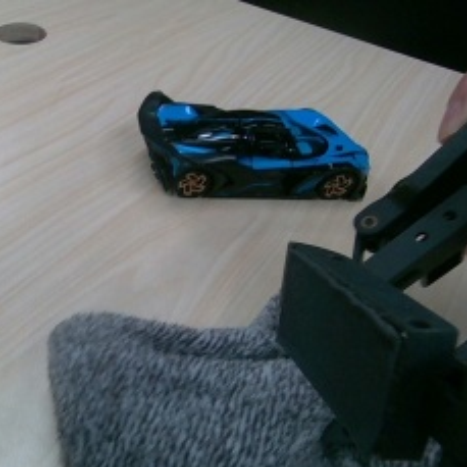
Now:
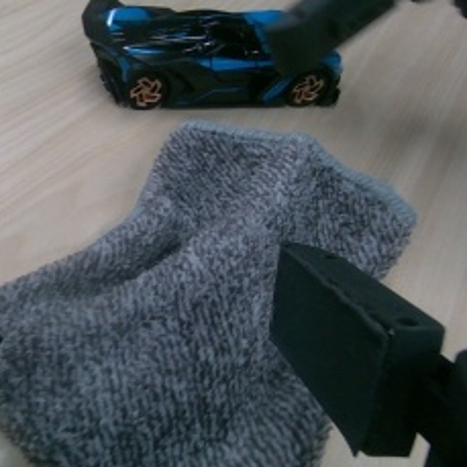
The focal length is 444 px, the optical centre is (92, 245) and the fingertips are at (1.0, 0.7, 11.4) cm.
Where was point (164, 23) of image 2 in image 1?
[210, 123]
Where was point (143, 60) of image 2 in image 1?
[192, 159]
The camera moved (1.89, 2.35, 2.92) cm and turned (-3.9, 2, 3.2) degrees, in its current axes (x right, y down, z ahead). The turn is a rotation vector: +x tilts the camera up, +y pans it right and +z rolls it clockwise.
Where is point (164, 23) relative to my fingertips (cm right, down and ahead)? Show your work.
In image 1: (210, 123)
Lens distortion: small
Without the rotation = (210, 123) rotated by (3.9, -2, -3.2) degrees = (188, 85)
Shift in y = 85 - 23 = 62 px
Pixels from centre = 85 - 245 = -160 px
Depth = (focal length * move down - pixels from centre * move ahead) / shift = (444 * 2.35 - (-160) * 2.92) / 62 = (1043.4 - (-467.2)) / 62 = 1510.6 / 62 = 24.4 cm
Right of the camera = (x - centre x) * depth / focal length = (164 - 92) * 24.4 / 444 = 4.0 cm
Down from the camera = (y - centre y) * depth / focal length = (23 - 245) * 24.4 / 444 = -12.2 cm
Offset = (right, down, depth) - fingertips = (4.0, -12.2, 24.4) - (1.0, 0.7, 11.4) = (3.0, -12.9, 13.0) cm
Between the fingers? no
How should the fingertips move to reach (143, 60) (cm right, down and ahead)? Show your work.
In image 1: (192, 159)
Lens distortion: small
Without the rotation = (192, 159) rotated by (3.9, -2, -3.2) degrees = (171, 123)
Shift in y = 123 - 60 = 63 px
Pixels from centre = 123 - 245 = -122 px
Depth = (focal length * move down - pixels from centre * move ahead) / shift = (444 * 2.35 - (-122) * 2.92) / 63 = (1043.4 - (-356.24)) / 63 = 1399.64 / 63 = 22.2 cm
Right of the camera = (x - centre x) * depth / focal length = (143 - 92) * 22.2 / 444 = 2.6 cm
Down from the camera = (y - centre y) * depth / focal length = (60 - 245) * 22.2 / 444 = -9.2 cm
Offset = (right, down, depth) - fingertips = (2.6, -9.2, 22.2) - (1.0, 0.7, 11.4) = (1.6, -9.9, 10.8) cm
Between the fingers? no
